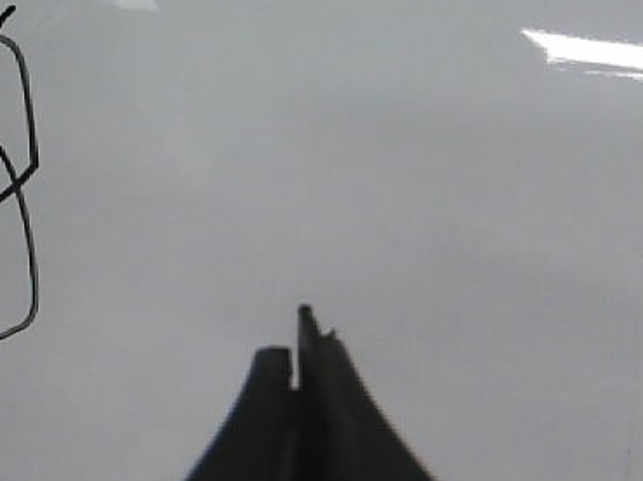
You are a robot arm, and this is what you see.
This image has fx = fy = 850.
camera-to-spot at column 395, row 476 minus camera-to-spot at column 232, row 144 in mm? -280 mm
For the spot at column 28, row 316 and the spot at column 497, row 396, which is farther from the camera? the spot at column 28, row 316
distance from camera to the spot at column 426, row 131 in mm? 335 mm
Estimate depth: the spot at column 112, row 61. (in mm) 376 mm
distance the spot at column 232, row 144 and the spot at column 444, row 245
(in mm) 99 mm
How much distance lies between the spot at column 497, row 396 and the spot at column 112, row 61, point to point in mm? 217 mm
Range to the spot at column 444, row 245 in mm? 339 mm
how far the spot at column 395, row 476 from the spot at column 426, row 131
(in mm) 263 mm
